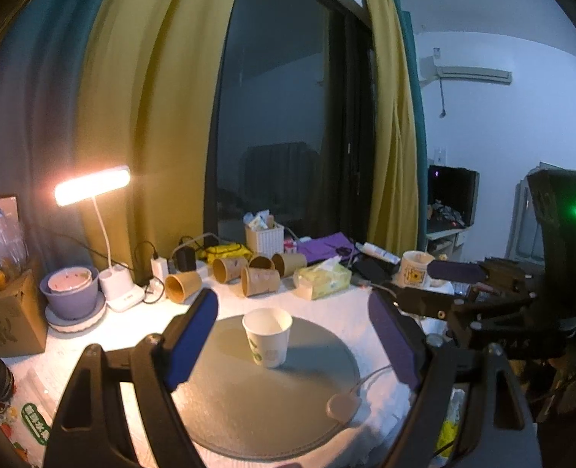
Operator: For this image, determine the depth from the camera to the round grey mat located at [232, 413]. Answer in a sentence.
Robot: Judging by eye, the round grey mat located at [232, 413] is 24.2 cm from the camera.
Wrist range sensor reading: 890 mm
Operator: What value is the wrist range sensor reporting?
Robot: The wrist range sensor is reporting 890 mm.
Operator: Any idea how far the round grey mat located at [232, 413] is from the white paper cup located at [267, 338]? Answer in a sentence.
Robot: The distance of the round grey mat located at [232, 413] from the white paper cup located at [267, 338] is about 12.5 cm.
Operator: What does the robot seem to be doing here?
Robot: It seems to be reaching toward a white cup-like object on the table, perhaps to pick it up.
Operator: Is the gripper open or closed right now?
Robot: The gripper is open, with a wide gap between its two dark fingers.
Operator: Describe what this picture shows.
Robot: A dark gripper is held over a white table with a white cup-like object on a round grey mat, surrounded by cardboard-coloured rolls, a lit desk lamp, a potted container and other clutter, with yellow curtains and a dark window behind.
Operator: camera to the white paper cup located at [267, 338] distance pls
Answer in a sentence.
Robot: The z-distance from the camera to the white paper cup located at [267, 338] is 30.6 cm.
